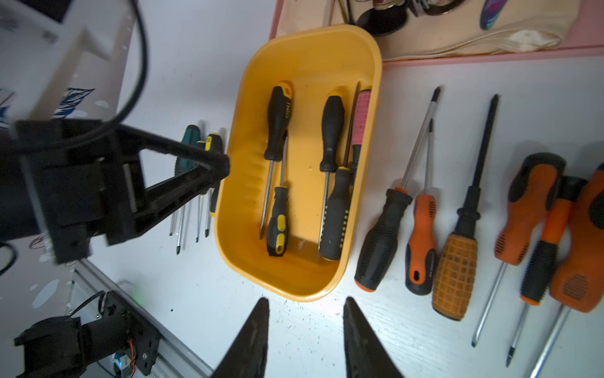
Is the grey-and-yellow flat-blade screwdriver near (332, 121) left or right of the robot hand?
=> Right.
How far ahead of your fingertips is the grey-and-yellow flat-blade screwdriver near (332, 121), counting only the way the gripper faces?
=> Approx. 18.0 cm.
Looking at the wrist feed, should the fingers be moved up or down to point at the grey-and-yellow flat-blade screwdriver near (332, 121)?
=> Up.
